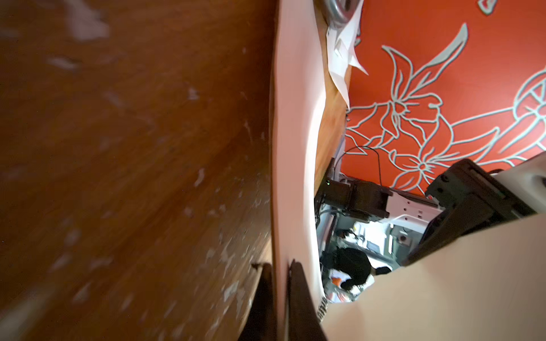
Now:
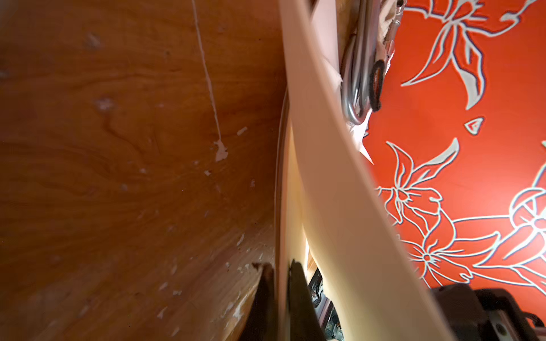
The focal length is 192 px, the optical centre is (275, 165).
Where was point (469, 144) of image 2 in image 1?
[480, 28]
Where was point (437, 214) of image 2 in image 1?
[435, 121]
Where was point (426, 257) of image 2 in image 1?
[422, 166]
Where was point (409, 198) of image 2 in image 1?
[406, 109]
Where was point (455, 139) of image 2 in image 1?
[463, 25]
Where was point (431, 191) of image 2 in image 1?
[430, 96]
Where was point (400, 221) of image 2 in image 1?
[397, 135]
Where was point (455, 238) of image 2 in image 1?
[452, 142]
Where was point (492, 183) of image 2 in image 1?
[500, 73]
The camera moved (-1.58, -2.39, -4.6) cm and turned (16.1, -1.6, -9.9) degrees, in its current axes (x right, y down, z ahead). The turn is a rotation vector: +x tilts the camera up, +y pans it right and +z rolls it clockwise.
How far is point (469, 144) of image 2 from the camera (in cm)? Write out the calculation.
Same point in image 1: (480, 28)
Lens distortion: small, but non-square pixels can throw off triangulation
Depth by eye: about 52.5 cm
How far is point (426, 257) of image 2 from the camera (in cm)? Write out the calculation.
Same point in image 1: (422, 166)
Lens distortion: small
Without the rotation = (422, 166) rotated by (-16.1, 1.6, 9.9) degrees = (433, 251)
Parallax in x = 433 - 426 = 7 px, too small to triangulate
Depth by eye: about 68.4 cm
